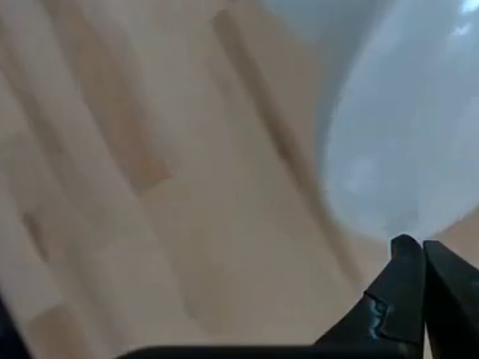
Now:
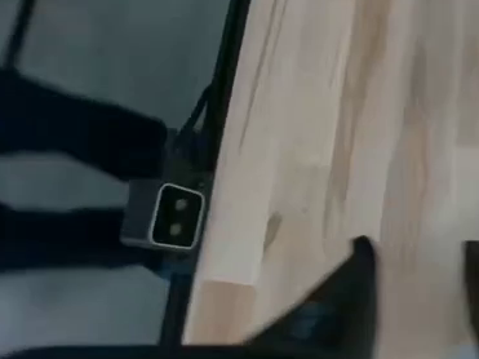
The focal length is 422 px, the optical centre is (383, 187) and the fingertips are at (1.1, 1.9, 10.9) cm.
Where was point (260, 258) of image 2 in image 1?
[47, 270]
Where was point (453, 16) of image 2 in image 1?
out of view
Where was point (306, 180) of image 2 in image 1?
[19, 153]
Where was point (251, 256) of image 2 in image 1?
[39, 273]
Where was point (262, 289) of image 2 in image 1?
[71, 297]
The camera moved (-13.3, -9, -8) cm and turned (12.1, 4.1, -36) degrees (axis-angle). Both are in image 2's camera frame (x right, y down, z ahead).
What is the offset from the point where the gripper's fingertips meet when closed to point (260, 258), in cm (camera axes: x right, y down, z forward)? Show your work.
In image 1: (47, 270)
Lens distortion: small
With the camera's turn undone = (47, 270) rotated by (-12.1, -4.1, 36) degrees = (-19, 123)
Shift in x = -19 - 260 = -279 px
Pixels from centre = -19 - 383 = -402 px
Depth = (focal length * move right - pixels from centre * move ahead) / shift = (422 * (-13.3) - (-402) * (-8)) / (-279) = (-5612.6 - 3216) / (-279) = -8828.6 / (-279) = 31.6 cm
Right of the camera = (x - centre x) * depth / focal length = (260 - 383) * 31.6 / 422 = -9.2 cm
Down from the camera = (y - centre y) * depth / focal length = (258 - 187) * 31.6 / 422 = 5.3 cm
From the fingertips = (right, down, depth) - fingertips = (-9.2, 5.3, 31.6) - (1.1, 1.9, 10.9) = (-10.3, 3.4, 20.7) cm
Is that point where the fingertips would close? no
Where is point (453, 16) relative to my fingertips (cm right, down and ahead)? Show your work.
In image 1: out of view, so can't triangulate
Estimated depth ~ 31.9 cm
Right of the camera = (x - centre x) * depth / focal length = (453 - 383) * 31.9 / 422 = 5.3 cm
Down from the camera = (y - centre y) * depth / focal length = (16 - 187) * 31.9 / 422 = -12.9 cm
From the fingertips = (right, down, depth) - fingertips = (5.3, -12.9, 31.9) - (1.1, 1.9, 10.9) = (4.2, -14.8, 21.0) cm
Is that point where the fingertips would close? no
